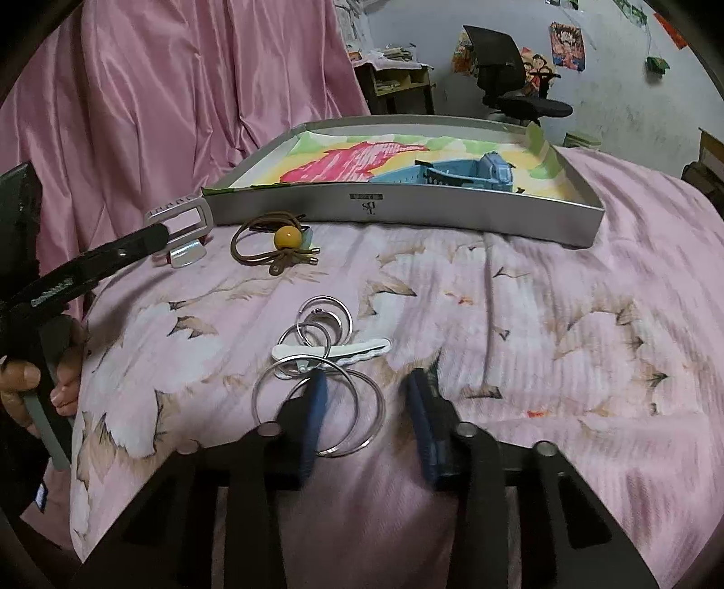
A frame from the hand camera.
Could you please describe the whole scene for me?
Several small items, including metal rings, a white clip and a brown hair tie with a yellow bead, lie on a pink patterned bedspread in front of a grey-rimmed tray holding a blue object. Black gripper fingers reach in from the bottom, and a hand holds a dark device at the left. A pink curtain, a black office chair and a pale wall with colourful decorations are in the background.
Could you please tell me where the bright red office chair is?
The office chair is black rather than red, and it is in the background near the wall.
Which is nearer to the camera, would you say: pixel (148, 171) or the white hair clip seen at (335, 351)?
the white hair clip seen at (335, 351)
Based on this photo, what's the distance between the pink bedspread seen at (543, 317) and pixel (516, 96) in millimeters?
1717mm
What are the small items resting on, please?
A pink patterned bedspread
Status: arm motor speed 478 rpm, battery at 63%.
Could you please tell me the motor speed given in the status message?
478 rpm
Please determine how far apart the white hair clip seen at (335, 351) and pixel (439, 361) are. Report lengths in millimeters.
46mm
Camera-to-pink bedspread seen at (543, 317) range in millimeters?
116mm
